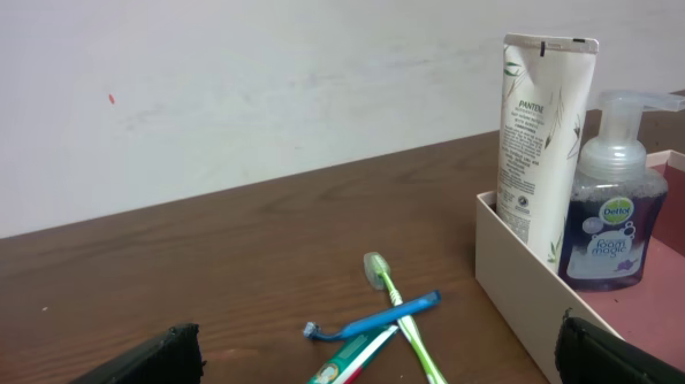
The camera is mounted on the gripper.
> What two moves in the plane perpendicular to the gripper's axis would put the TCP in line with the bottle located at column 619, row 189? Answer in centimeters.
right: 18.3, down: 3.5
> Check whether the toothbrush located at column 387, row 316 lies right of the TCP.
Yep.
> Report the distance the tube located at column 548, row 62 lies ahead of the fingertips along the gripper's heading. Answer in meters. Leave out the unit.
0.169
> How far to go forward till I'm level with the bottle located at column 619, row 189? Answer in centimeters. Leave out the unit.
18.1
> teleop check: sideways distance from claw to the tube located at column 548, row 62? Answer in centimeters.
right: 10.7
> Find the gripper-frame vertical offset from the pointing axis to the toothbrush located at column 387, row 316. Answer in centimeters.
down: 14.7
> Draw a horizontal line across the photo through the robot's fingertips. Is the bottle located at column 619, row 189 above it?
Yep.
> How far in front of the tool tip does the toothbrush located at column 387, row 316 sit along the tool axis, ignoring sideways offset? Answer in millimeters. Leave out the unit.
170
